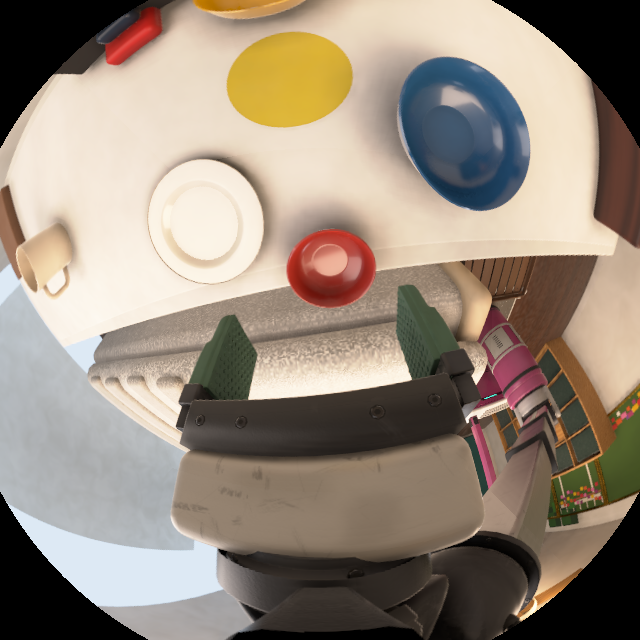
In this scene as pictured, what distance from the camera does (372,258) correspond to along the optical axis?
8.17 inches

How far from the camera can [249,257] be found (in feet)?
0.746

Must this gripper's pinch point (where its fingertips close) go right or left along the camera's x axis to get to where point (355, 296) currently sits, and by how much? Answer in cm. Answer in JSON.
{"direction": "right", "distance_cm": 4.0}

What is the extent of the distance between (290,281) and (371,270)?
0.085 metres

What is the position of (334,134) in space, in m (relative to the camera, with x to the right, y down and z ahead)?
(0.014, -0.175, 0.154)

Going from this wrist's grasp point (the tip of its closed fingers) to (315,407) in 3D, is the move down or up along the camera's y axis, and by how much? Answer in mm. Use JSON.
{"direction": "down", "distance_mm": 24}

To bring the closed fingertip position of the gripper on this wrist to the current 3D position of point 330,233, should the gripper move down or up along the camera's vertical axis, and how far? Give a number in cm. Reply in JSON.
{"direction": "up", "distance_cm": 9.0}

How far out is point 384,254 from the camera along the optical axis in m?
0.241

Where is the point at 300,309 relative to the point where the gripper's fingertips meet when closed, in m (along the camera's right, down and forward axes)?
(-0.058, -0.034, 0.524)

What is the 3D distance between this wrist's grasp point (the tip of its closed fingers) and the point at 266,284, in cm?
15.8

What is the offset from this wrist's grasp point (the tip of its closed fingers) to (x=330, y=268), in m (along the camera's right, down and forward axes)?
(0.013, -0.061, 0.114)

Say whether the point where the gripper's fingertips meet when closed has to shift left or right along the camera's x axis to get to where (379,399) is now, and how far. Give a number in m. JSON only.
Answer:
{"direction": "right", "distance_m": 0.018}

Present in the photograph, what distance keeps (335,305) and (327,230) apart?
0.088 m

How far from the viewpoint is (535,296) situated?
1.206m

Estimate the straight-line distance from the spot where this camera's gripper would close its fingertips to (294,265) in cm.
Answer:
11.6

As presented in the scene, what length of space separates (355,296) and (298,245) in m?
0.086

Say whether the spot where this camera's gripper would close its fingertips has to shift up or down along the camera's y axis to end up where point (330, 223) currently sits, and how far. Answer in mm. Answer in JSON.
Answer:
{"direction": "up", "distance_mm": 105}

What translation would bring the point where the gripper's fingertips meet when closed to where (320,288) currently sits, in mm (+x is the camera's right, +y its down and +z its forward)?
(1, -39, 124)

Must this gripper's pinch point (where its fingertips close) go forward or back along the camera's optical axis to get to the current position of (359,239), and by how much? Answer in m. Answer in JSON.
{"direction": "forward", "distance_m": 0.063}

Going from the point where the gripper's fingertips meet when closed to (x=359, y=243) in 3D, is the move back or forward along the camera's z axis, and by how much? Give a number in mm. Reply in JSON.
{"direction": "forward", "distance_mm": 78}
